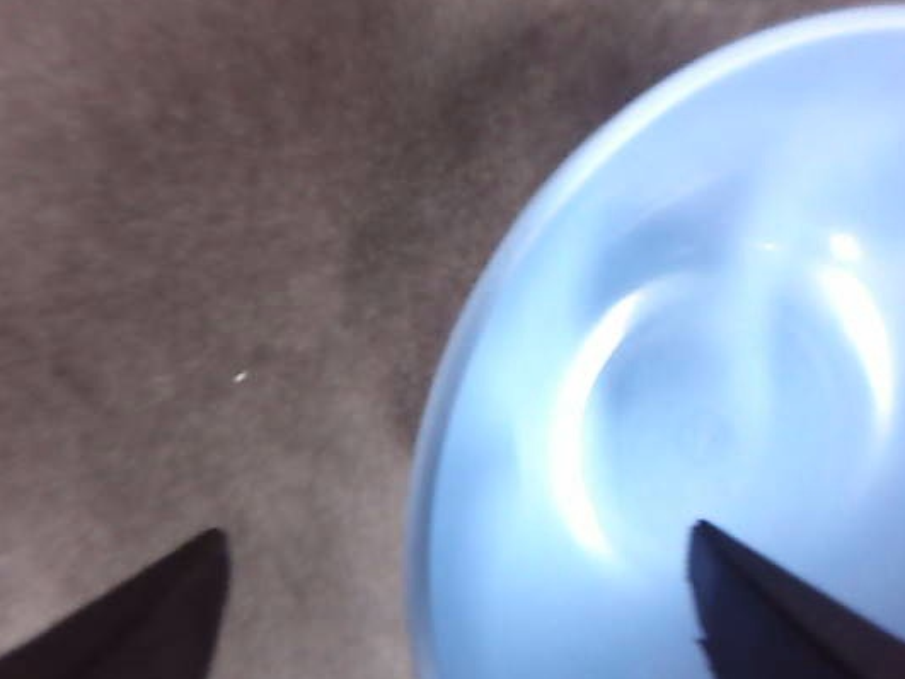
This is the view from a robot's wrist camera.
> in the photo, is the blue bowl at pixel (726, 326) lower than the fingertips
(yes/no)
no
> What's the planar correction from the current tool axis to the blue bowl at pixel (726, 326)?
right by 4.8 centimeters, up by 2.6 centimeters
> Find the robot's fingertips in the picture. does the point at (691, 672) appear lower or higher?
lower
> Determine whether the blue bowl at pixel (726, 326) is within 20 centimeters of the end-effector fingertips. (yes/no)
yes
